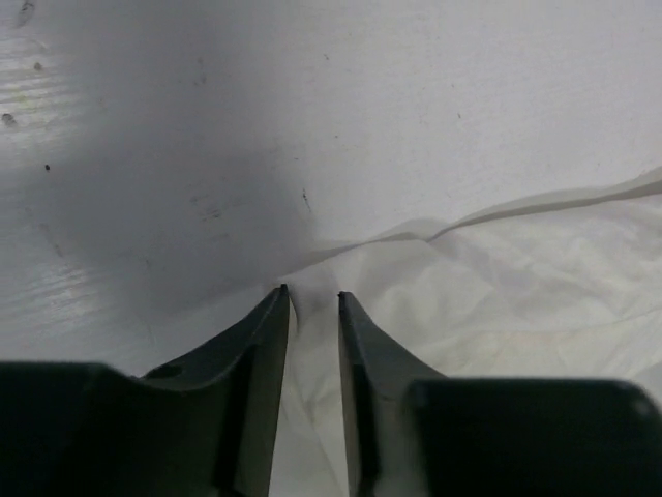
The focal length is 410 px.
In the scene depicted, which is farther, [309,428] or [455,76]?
[309,428]

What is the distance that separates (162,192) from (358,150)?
2.95 inches

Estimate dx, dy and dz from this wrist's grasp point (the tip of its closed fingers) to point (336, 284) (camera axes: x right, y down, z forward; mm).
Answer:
(9, -3, 27)

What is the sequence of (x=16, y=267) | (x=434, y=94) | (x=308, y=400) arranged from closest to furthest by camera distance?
(x=16, y=267)
(x=434, y=94)
(x=308, y=400)

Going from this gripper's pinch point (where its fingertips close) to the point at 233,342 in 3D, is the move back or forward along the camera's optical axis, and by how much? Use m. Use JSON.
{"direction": "back", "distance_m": 0.056}

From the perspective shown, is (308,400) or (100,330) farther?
(308,400)

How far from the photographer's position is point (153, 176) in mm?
131

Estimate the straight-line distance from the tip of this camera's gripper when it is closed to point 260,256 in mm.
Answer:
28

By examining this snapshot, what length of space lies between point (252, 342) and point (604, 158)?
24.0 cm

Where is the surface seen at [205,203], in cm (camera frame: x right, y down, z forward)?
(-4.4, -1.7, 14.2)

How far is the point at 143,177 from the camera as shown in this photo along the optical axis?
0.130 metres

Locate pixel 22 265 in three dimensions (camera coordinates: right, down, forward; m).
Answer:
(-0.095, 0.004, 0.124)

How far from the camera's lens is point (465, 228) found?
7.84 inches

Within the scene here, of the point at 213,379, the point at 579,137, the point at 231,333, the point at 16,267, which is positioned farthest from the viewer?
the point at 579,137

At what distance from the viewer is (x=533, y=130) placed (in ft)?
0.658

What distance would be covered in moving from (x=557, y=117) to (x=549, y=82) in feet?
0.066

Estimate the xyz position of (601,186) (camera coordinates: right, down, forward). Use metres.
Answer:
(0.166, -0.039, 0.244)

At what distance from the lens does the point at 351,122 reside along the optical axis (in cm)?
15.5

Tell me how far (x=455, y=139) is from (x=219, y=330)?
0.131 m

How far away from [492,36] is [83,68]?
15.4 centimetres

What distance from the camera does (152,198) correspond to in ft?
0.438

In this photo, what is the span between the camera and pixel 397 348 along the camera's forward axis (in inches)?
3.64

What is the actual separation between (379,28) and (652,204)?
0.204 m

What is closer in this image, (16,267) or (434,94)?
(16,267)

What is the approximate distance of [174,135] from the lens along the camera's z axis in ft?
0.424

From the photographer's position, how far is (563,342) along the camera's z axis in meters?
0.224

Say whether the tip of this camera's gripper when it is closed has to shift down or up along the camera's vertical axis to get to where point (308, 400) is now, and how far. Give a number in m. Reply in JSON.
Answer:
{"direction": "down", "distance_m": 0.055}
